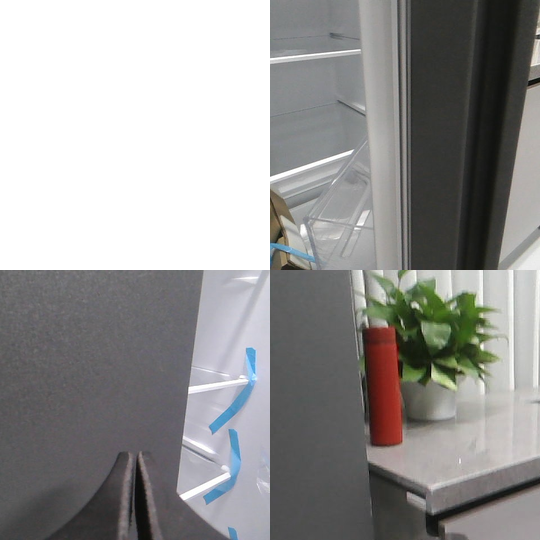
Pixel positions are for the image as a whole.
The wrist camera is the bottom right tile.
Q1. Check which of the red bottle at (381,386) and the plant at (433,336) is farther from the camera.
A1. the plant

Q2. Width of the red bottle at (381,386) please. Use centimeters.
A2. 6.8 centimeters

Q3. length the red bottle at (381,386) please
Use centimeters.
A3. 24.9 centimeters

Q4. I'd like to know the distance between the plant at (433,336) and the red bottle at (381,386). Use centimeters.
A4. 23.1 centimeters

